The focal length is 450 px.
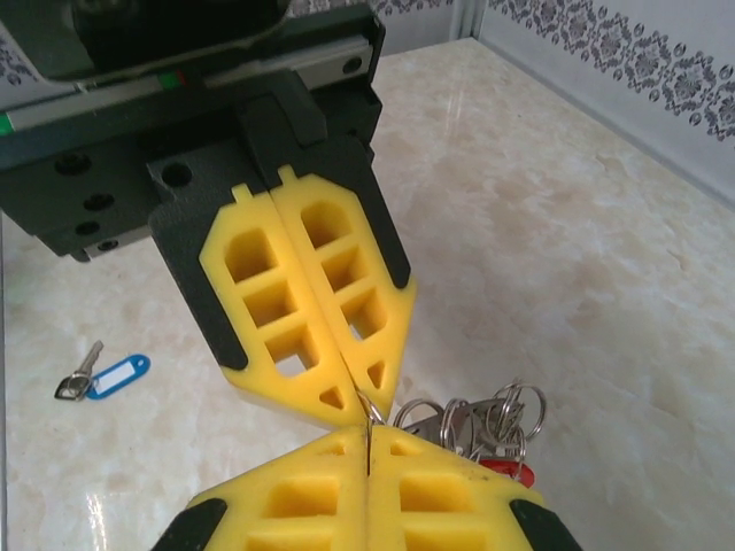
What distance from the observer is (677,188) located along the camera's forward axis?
513mm

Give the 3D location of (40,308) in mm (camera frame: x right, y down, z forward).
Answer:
(-286, 24, 390)

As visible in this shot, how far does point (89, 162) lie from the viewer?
0.314 ft

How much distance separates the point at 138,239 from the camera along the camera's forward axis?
5.39 inches

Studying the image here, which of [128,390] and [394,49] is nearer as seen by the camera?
[128,390]

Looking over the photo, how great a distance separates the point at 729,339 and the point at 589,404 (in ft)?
0.51

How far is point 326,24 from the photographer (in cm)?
11.6

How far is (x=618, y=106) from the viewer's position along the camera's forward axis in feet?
2.00

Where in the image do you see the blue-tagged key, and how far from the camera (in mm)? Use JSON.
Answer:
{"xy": [109, 377], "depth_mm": 349}

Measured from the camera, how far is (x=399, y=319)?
0.362 feet

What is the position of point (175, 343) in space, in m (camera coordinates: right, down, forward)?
(-0.159, 0.052, 0.371)

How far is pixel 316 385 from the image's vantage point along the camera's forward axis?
10.2 centimetres

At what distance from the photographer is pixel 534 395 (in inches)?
13.78

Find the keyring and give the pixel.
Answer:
(481, 423)

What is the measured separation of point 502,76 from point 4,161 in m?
0.71

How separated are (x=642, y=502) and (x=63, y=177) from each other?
367mm

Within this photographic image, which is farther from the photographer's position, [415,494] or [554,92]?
[554,92]

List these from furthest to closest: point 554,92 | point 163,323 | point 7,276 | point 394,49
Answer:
point 394,49 → point 554,92 → point 7,276 → point 163,323

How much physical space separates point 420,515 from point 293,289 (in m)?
0.06
